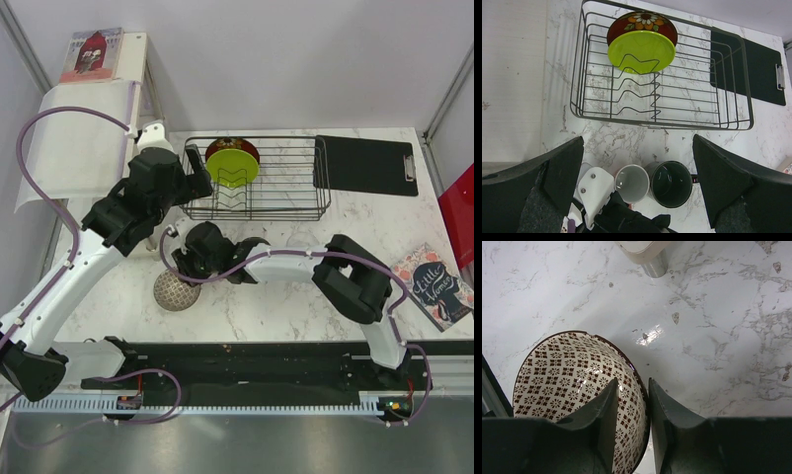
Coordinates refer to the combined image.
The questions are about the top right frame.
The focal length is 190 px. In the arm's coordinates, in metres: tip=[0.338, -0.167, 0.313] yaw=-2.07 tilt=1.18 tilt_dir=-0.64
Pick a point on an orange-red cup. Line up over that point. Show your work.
Orange-red cup: pixel (632, 182)
Going straight down, the gripper lands at: (596, 160)
Error right in the picture ~ 0.075 m
Error up in the picture ~ -0.047 m
Picture right, in the arm's axes = (cos(yaw), sin(yaw)) = (cos(-2.07), sin(-2.07)) = (-0.479, -0.878)
Picture up, in the arm's axes = (-sin(yaw), cos(yaw)) = (0.878, -0.479)
Move = error right * picture right + error up * picture up = 0.075 * (-0.479, -0.878) + (-0.047) * (0.878, -0.479) = (-0.077, -0.043) m
New position = tip + move = (0.338, -0.167) + (-0.077, -0.043) = (0.261, -0.210) m
Distance to move = sqrt((-0.077)**2 + (-0.043)**2) = 0.088 m
Lined up already (within 0.02 m)? 0.088 >= 0.02, so no
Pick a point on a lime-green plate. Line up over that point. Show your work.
Lime-green plate: pixel (642, 51)
Going straight down, the gripper lands at: (596, 160)
Error right in the picture ~ 0.070 m
Error up in the picture ~ 0.224 m
Picture right, in the arm's axes = (cos(yaw), sin(yaw)) = (cos(-2.07), sin(-2.07)) = (-0.479, -0.878)
Picture up, in the arm's axes = (-sin(yaw), cos(yaw)) = (0.878, -0.479)
Move = error right * picture right + error up * picture up = 0.070 * (-0.479, -0.878) + 0.224 * (0.878, -0.479) = (0.163, -0.169) m
New position = tip + move = (0.338, -0.167) + (0.163, -0.169) = (0.501, -0.336) m
Distance to move = sqrt(0.163**2 + (-0.169)**2) = 0.235 m
Lined up already (within 0.02 m)? 0.235 >= 0.02, so no
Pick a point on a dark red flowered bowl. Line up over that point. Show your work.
Dark red flowered bowl: pixel (643, 22)
Going straight down, the gripper lands at: (596, 160)
Error right in the picture ~ 0.059 m
Error up in the picture ~ 0.255 m
Picture right, in the arm's axes = (cos(yaw), sin(yaw)) = (cos(-2.07), sin(-2.07)) = (-0.479, -0.878)
Picture up, in the arm's axes = (-sin(yaw), cos(yaw)) = (0.878, -0.479)
Move = error right * picture right + error up * picture up = 0.059 * (-0.479, -0.878) + 0.255 * (0.878, -0.479) = (0.196, -0.174) m
New position = tip + move = (0.338, -0.167) + (0.196, -0.174) = (0.534, -0.341) m
Distance to move = sqrt(0.196**2 + (-0.174)**2) = 0.262 m
Lined up already (within 0.02 m)? 0.262 >= 0.02, so no
